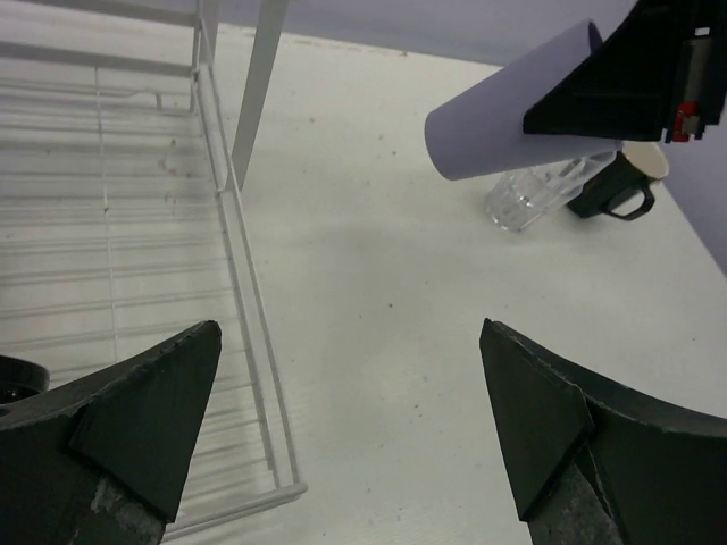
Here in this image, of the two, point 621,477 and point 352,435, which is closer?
point 621,477

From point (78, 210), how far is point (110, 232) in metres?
0.033

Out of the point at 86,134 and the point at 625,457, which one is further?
the point at 86,134

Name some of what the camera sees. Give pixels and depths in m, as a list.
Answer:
- bare table (386,295): 0.450 m

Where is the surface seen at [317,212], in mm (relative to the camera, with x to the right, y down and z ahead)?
(-56, -67, 468)

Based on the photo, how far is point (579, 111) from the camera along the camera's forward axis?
262 millimetres

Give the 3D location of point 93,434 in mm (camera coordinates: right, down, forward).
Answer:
(-50, 29, 79)

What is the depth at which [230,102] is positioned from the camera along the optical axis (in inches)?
19.63

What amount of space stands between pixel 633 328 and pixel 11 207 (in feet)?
2.205

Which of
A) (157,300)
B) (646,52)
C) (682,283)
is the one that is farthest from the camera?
(682,283)

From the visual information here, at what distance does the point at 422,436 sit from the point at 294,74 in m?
0.456

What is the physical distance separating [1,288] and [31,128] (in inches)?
6.39

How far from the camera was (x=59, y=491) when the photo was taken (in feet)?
0.237

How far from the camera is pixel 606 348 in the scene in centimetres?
52.6

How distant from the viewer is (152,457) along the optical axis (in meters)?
0.100

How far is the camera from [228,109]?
0.493 metres

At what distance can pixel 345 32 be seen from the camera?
65.7cm

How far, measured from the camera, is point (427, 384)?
0.419 m
